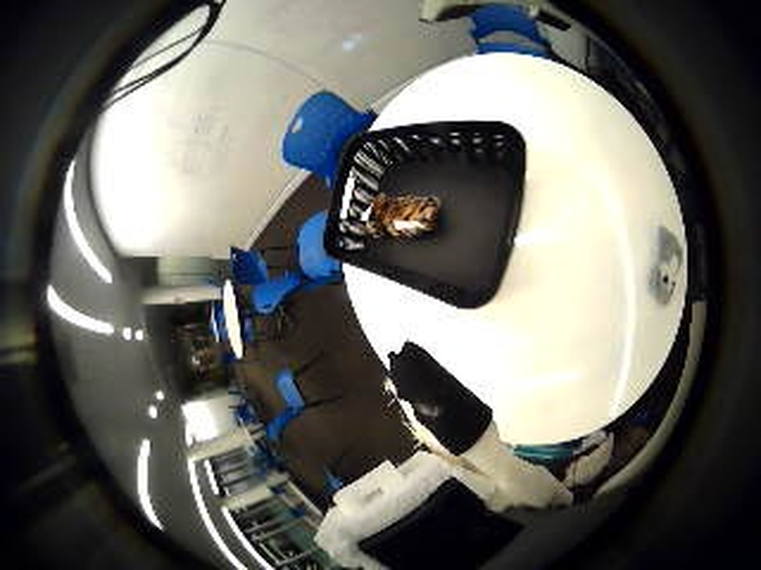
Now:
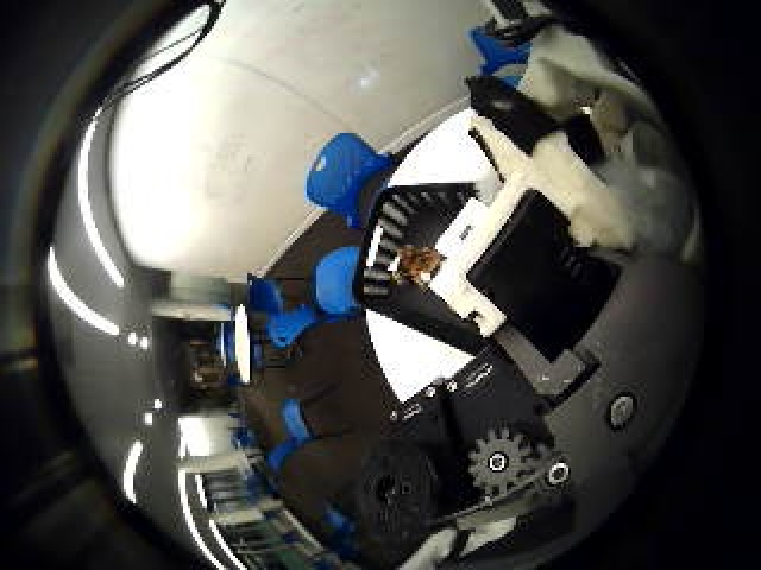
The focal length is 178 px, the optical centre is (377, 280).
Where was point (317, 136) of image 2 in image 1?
[294, 99]
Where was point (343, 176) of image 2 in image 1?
[322, 137]
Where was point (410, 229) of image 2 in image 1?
[385, 180]
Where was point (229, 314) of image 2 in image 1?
[217, 293]
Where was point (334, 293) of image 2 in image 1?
[316, 257]
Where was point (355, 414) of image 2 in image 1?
[346, 378]
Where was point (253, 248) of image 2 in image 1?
[235, 221]
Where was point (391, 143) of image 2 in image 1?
[373, 103]
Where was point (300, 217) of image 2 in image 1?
[281, 184]
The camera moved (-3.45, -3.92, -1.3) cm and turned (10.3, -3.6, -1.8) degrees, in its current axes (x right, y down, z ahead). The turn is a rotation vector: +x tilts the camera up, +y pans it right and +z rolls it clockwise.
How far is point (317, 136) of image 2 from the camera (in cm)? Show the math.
Match in image 1: (294, 99)
Lens distortion: too large to triangulate
Depth by eye ≈ 129.6 cm
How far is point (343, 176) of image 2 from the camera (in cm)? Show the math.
Match in image 1: (322, 137)
Lens distortion: too large to triangulate
Depth by eye ≈ 84.9 cm
